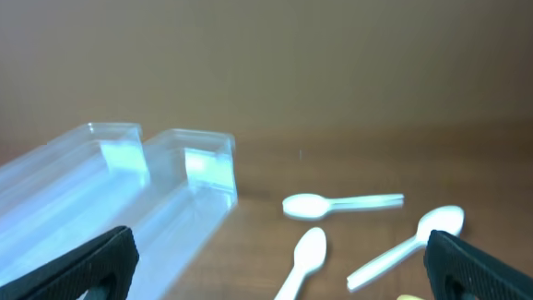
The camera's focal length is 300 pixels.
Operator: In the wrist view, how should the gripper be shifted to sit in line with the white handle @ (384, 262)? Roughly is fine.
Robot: Right 11cm, down 19cm
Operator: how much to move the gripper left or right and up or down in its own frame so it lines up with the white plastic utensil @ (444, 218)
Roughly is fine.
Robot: Right 20cm, down 17cm
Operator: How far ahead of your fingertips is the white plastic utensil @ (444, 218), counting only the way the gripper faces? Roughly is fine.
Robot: 22cm
